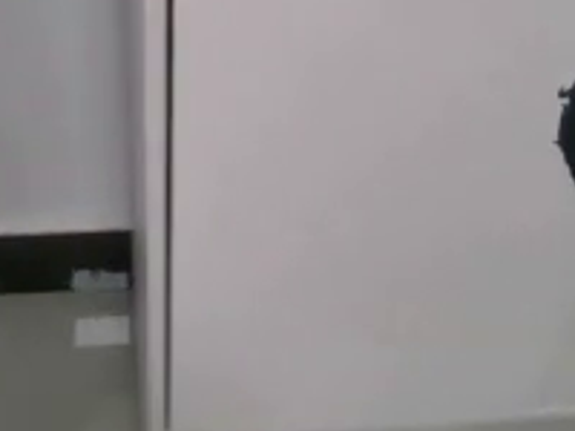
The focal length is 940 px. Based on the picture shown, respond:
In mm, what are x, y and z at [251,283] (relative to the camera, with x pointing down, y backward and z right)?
(33, -476, -19)

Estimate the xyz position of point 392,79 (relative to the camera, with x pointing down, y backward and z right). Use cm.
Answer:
(-5.7, -40.0, 4.3)

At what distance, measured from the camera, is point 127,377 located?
0.750 m

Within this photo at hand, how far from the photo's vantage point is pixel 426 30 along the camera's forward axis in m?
0.387

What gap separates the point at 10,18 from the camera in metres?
0.610

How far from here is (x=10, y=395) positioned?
0.722 m

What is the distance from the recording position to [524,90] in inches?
16.59

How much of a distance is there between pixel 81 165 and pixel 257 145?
12.99 inches

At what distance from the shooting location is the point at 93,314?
788mm

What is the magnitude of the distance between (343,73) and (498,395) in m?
0.277

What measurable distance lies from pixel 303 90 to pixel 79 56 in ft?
0.972

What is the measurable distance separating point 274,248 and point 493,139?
112 mm

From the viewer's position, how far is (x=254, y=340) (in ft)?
1.672

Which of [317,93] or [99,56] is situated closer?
[317,93]

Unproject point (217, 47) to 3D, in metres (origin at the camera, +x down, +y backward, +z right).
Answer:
(-0.067, -0.371, -0.028)

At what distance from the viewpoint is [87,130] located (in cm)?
68.8

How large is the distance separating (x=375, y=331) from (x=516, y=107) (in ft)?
0.508

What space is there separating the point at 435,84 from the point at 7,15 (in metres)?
0.330

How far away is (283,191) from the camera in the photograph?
0.435m

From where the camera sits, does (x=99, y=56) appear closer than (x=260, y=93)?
No
